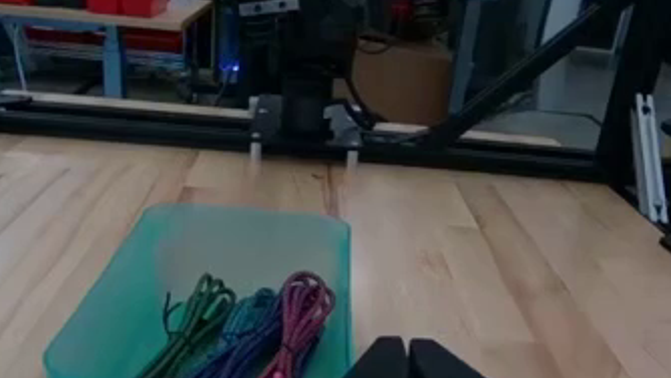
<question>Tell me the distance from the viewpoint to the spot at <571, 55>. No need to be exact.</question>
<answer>The spot at <571, 55> appears at a camera distance of 769 millimeters.</answer>
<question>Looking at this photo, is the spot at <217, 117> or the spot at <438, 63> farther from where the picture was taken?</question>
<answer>In terms of distance to the camera, between the spot at <217, 117> and the spot at <438, 63> the larger belongs to the spot at <438, 63>.</answer>
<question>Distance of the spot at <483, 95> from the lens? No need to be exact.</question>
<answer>The spot at <483, 95> appears at a camera distance of 752 millimeters.</answer>
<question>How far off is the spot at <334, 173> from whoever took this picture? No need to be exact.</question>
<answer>The spot at <334, 173> lies at roughly 712 millimeters from the camera.</answer>
